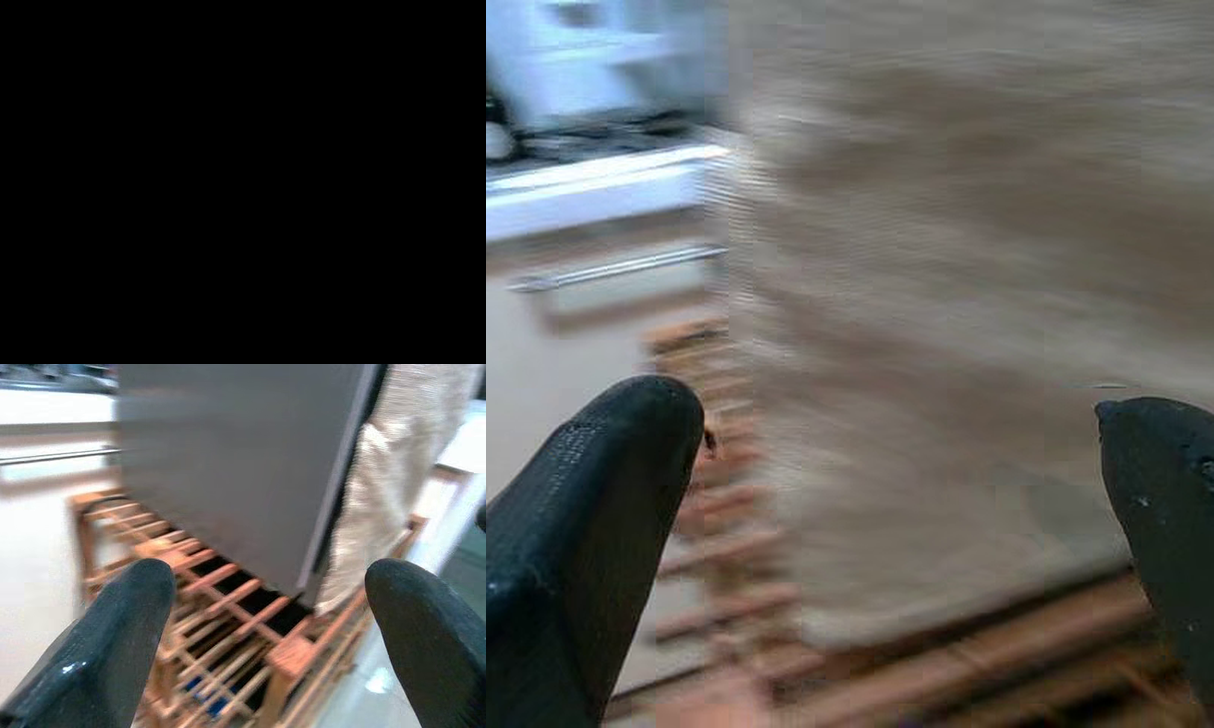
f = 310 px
[request] I'm wondering how far the spot at (x=286, y=649) is from the spot at (x=322, y=548). I need it in cm. Return JSON.
[reply] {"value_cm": 11.4}
[request] Next, the distance between the spot at (x=419, y=446) and the spot at (x=246, y=586). I need it in cm. Return JSON.
[reply] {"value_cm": 25.7}
[request] Quick one: depth of the spot at (x=322, y=548) (cm)? Return JSON.
[reply] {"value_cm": 33.2}
[request] For the spot at (x=286, y=649) and the spot at (x=444, y=505), whose distance to the camera is larger? Return JSON.
[reply] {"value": "spot at (x=444, y=505)"}
[request] what's the real distance the spot at (x=444, y=505) to the spot at (x=187, y=640)
I need it in cm. Return JSON.
[reply] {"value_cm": 61.4}
[request] please estimate depth for the spot at (x=246, y=586)
I need it in cm. Return JSON.
[reply] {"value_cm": 40.5}
[request] What's the distance from my viewpoint to the spot at (x=187, y=640) (cm)? Return JSON.
[reply] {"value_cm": 52.8}
